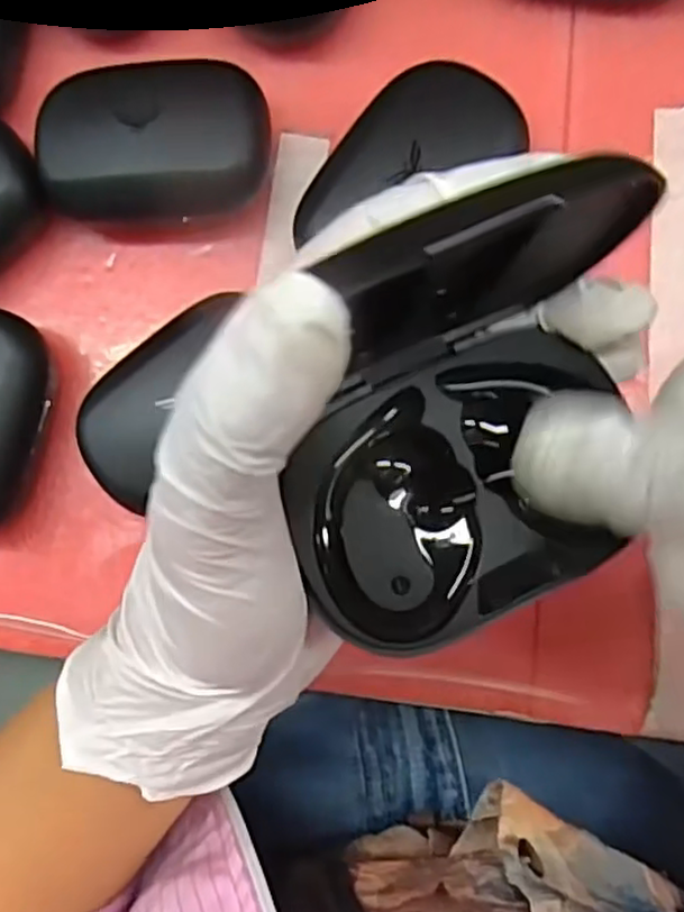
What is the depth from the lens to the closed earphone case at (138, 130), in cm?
28.1
